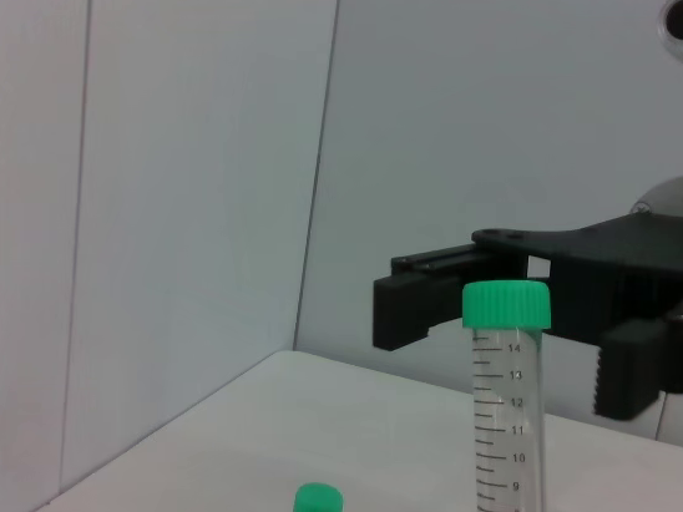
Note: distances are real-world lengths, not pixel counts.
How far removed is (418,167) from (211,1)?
0.30 metres

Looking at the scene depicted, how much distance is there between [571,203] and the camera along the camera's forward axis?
0.73 metres

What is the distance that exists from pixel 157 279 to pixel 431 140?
13.04 inches

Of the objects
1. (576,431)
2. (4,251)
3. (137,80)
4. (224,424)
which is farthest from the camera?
(576,431)

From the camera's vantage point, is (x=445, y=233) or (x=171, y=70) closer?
(x=171, y=70)

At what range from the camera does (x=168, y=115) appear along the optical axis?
1.700 ft

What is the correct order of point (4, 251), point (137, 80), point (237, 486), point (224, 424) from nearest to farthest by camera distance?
1. point (4, 251)
2. point (137, 80)
3. point (237, 486)
4. point (224, 424)

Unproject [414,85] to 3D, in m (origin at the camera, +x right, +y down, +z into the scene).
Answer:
(0.072, -0.168, 0.753)

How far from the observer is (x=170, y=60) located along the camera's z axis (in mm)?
505

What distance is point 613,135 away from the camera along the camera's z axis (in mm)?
707

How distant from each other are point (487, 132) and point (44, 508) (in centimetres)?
50.4

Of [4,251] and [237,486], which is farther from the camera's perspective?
[237,486]

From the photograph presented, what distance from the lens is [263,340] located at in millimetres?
771

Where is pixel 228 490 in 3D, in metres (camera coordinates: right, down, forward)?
(-0.080, 0.166, 0.537)

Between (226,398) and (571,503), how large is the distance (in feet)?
1.00

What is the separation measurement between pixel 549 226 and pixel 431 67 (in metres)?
0.19

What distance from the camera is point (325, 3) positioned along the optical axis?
726 millimetres

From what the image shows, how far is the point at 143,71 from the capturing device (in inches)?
18.95

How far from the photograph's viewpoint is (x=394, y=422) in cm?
68.9

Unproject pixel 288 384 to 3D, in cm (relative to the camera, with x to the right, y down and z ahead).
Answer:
(-5.2, 12.6, 74.1)

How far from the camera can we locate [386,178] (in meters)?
0.78

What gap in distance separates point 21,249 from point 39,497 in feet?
0.57

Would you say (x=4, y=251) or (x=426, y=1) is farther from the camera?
(x=426, y=1)
